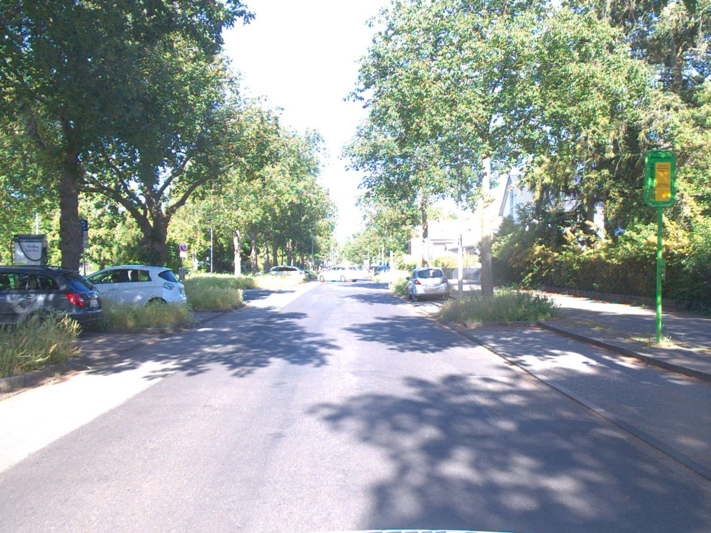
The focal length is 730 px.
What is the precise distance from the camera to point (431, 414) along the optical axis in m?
7.54

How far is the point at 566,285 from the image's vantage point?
32401 millimetres

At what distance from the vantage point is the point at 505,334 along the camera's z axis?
54.7ft

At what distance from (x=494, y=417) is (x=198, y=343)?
911 centimetres

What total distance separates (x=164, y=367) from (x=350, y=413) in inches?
203

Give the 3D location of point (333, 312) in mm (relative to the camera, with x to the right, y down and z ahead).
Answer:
(-685, 1421, 23320)

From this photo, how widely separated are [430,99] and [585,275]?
12738 millimetres

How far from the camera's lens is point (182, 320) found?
19.4m

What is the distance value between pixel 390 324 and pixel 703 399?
11433 millimetres

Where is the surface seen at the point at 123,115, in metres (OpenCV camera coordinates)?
(-4.92, -3.05, 15.56)

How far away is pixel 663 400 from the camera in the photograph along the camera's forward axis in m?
8.43

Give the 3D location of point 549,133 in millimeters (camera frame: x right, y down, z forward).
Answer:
(5462, -3567, 20192)

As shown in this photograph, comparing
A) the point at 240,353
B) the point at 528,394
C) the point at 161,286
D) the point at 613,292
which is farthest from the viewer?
the point at 613,292

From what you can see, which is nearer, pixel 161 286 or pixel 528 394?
pixel 528 394

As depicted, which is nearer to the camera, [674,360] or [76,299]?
[674,360]

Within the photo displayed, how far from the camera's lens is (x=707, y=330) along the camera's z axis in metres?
14.3

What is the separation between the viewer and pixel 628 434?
6.90 meters

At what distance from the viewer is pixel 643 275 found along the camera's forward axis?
78.1 feet

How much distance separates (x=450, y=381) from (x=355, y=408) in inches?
93.6

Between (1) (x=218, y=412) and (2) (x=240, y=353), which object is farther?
(2) (x=240, y=353)

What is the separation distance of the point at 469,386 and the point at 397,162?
2831 centimetres

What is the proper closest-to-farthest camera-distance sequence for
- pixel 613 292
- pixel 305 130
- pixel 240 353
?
pixel 240 353, pixel 613 292, pixel 305 130

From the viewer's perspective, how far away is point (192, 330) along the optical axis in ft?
60.9
